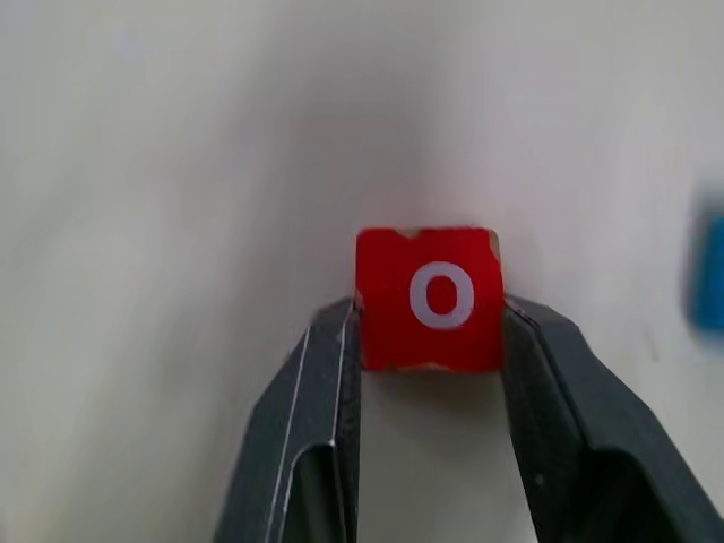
quick check: the surface at column 408, row 350 or the surface at column 431, row 140 closer to cam? -> the surface at column 408, row 350
Range to the surface at column 364, row 327? Roughly is fine. -> 10 centimeters
In the actual world, the surface at column 266, row 439 is how far from the surface at column 408, row 350? Roughly is fine. -> 4 centimeters
If I'm looking through this camera, how far away is the surface at column 501, row 179? Roughly is fine. -> 11 centimeters
